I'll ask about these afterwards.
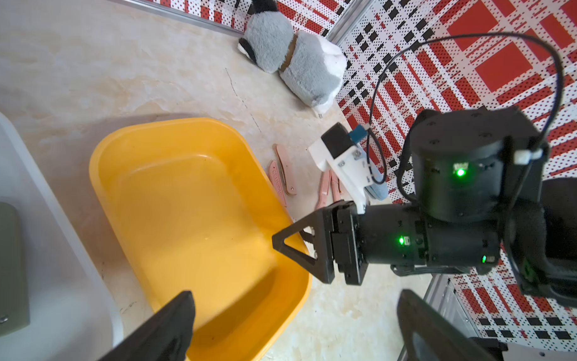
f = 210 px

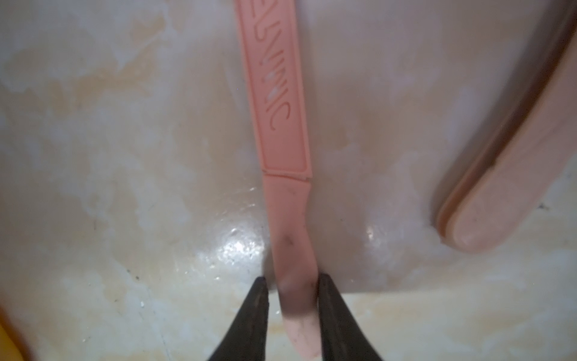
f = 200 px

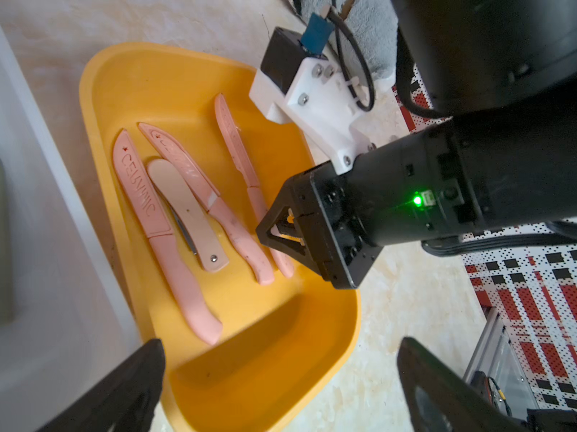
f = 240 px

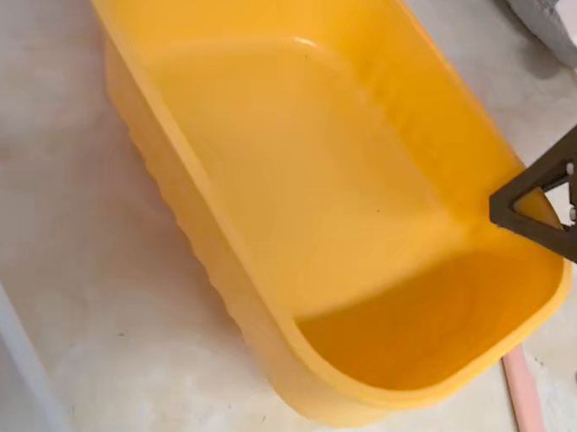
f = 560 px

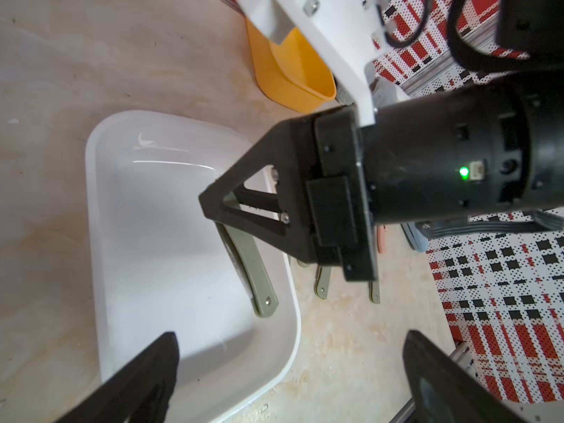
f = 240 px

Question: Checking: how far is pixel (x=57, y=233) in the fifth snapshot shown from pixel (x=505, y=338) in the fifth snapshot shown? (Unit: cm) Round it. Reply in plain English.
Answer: I'd say 89cm.

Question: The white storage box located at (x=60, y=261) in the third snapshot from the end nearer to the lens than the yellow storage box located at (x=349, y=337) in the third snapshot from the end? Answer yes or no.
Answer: Yes.

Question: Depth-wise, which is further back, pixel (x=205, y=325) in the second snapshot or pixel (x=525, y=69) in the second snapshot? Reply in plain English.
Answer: Pixel (x=205, y=325) in the second snapshot is further away.

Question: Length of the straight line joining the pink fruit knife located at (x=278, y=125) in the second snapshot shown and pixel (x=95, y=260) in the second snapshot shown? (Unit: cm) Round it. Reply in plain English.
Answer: Approximately 12cm.

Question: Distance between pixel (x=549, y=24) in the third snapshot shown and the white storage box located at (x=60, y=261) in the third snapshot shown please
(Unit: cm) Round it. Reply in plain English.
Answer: approx 24cm

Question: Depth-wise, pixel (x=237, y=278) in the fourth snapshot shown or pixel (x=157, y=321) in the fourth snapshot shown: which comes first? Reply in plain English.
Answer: pixel (x=237, y=278) in the fourth snapshot shown

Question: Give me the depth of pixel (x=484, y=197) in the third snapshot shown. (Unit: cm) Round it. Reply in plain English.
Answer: The depth is 11cm.

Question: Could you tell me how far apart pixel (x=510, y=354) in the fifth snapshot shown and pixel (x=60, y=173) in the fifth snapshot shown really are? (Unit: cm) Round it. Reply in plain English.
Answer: Close to 92cm.

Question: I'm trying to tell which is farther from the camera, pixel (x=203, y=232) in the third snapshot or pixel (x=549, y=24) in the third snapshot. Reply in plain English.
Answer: Pixel (x=203, y=232) in the third snapshot.

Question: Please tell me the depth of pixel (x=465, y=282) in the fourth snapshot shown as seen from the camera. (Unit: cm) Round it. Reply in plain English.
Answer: Looks like 32cm.

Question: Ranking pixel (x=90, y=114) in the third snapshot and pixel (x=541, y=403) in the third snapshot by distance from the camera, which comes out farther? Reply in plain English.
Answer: That would be pixel (x=541, y=403) in the third snapshot.

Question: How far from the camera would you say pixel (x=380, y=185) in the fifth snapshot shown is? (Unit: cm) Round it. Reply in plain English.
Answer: About 10cm from the camera.

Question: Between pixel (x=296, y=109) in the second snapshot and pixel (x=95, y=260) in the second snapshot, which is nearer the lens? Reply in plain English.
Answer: Pixel (x=296, y=109) in the second snapshot, it seems.

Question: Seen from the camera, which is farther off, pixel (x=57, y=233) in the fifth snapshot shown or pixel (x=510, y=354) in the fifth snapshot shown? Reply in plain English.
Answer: That would be pixel (x=510, y=354) in the fifth snapshot shown.

